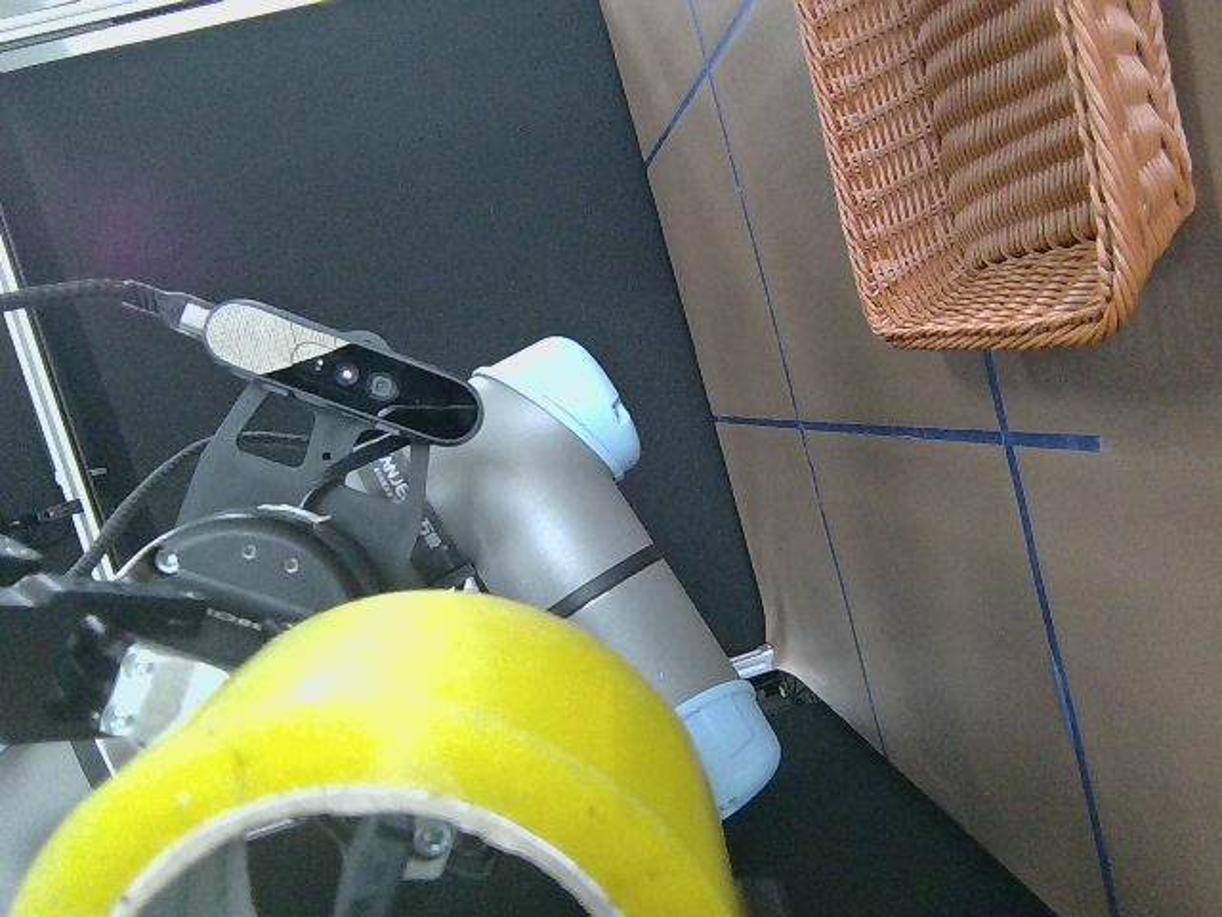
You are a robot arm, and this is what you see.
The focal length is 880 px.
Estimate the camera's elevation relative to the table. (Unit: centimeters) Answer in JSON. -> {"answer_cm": 32.0}
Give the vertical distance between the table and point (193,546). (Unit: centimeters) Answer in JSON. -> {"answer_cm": 41.6}
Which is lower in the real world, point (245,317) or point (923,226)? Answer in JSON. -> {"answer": "point (923,226)"}
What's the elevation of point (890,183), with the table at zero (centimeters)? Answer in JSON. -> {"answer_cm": 3.9}
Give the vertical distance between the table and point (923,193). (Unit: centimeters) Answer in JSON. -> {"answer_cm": 2.3}
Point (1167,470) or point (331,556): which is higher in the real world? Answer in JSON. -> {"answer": "point (331,556)"}
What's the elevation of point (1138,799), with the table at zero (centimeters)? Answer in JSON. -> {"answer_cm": 0.0}
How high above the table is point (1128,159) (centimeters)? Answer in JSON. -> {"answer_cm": 5.1}
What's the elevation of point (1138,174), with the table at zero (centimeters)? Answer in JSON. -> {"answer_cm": 4.6}
